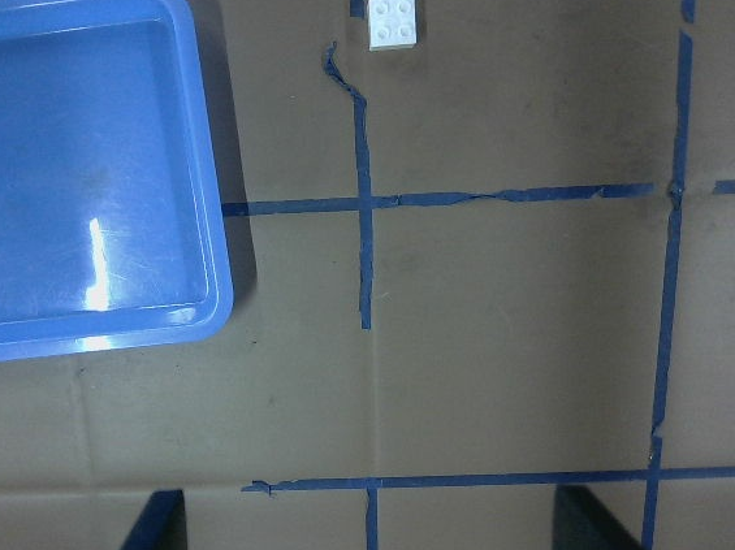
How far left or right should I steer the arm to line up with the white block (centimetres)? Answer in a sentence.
The off-center distance of the white block from the gripper centerline is 3.7 centimeters right.
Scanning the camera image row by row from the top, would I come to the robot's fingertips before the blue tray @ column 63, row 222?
No.
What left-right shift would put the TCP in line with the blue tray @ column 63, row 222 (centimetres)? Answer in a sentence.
For the fingers to line up with the blue tray, the hand should shift 21.7 centimeters left.
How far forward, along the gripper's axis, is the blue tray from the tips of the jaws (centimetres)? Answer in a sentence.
Along where the gripper points, the separation between its tips and the blue tray is 32.7 centimeters.
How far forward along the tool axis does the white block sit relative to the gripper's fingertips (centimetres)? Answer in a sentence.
Looking down the gripper's axis, the fingertips are behind the white block by 28.8 centimeters.
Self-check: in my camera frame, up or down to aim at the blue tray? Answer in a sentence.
In image space, the end effector points at the blue tray after moving up.
